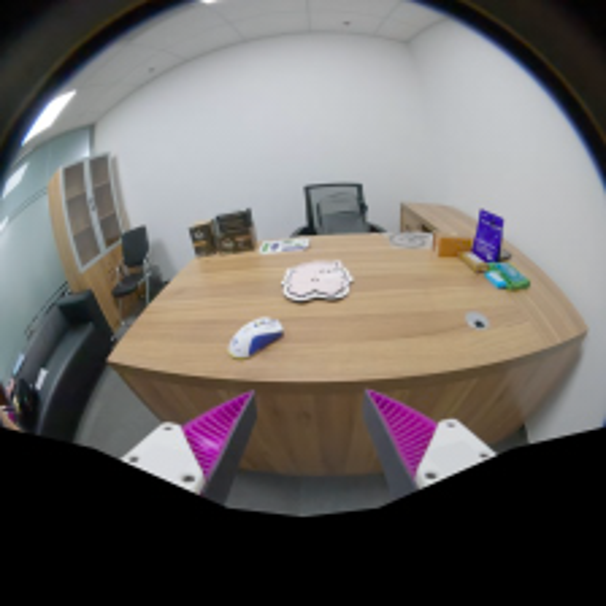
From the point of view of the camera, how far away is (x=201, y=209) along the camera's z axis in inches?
80.02

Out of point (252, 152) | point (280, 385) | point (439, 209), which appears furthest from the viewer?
point (252, 152)

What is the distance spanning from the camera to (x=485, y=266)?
61.6 centimetres

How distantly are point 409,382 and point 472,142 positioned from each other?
2.274 metres

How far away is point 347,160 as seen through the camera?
1.709 m

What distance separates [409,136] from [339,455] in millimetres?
2245

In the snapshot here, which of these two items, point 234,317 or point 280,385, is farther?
point 234,317

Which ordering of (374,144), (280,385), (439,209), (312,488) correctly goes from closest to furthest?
(280,385), (312,488), (439,209), (374,144)

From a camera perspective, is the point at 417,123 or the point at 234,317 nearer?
the point at 234,317

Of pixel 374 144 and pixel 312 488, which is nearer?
pixel 312 488

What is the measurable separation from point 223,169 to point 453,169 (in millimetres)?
2113

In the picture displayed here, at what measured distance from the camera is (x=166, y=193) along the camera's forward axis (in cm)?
193.0

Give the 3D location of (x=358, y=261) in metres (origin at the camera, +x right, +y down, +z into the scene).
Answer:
(0.182, -0.137, 0.764)

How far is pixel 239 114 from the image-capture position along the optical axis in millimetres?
1508

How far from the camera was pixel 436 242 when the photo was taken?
29.13 inches

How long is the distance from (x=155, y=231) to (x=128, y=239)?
343 millimetres

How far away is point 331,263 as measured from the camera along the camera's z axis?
748 mm

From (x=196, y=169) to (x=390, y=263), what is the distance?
6.658 feet

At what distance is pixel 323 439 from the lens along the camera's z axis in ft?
1.806

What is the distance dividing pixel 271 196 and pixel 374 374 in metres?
1.933

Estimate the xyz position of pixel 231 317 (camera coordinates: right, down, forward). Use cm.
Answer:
(-17.9, 3.9, 56.9)

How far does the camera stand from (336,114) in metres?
1.478

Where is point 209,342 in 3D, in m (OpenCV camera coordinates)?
(-0.210, 0.089, 0.497)
